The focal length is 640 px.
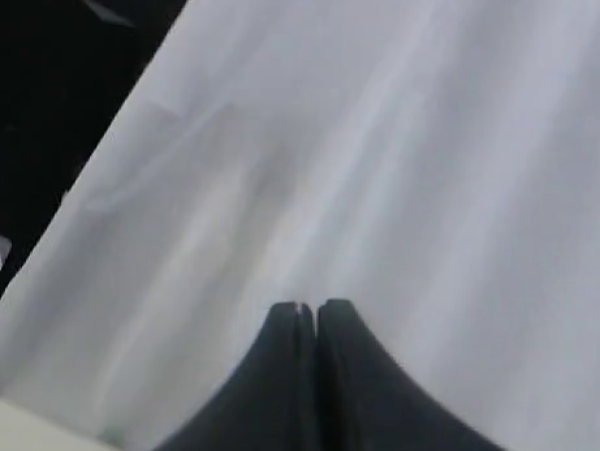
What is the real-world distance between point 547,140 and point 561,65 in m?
0.080

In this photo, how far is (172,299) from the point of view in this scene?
0.661 meters

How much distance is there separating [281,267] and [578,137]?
0.351m

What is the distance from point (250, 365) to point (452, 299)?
0.635 m

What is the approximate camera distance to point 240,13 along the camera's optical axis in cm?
63.9

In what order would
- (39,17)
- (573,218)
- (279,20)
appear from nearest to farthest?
(279,20) → (573,218) → (39,17)

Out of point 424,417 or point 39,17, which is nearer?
point 424,417

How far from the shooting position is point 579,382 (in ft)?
2.377

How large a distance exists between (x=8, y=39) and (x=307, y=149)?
45.8 centimetres

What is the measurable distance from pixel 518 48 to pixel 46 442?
622 millimetres

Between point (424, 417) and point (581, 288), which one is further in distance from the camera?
point (581, 288)

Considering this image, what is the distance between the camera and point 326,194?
66.3 cm

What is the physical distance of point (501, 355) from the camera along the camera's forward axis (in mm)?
714

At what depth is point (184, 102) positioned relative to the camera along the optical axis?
25.41 inches

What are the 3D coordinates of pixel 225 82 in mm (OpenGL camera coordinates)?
(-75, 144, -645)

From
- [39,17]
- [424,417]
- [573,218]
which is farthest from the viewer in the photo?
[39,17]

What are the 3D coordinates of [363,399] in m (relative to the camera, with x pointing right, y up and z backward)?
(0.008, -0.022, -0.081)

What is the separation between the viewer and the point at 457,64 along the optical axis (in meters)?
0.675

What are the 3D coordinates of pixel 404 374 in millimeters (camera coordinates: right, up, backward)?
(15, -21, -90)

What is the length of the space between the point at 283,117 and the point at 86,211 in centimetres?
22.1

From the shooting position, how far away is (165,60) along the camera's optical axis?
0.638 meters

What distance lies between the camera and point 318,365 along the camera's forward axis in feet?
0.337

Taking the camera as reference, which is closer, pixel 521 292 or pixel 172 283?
pixel 172 283
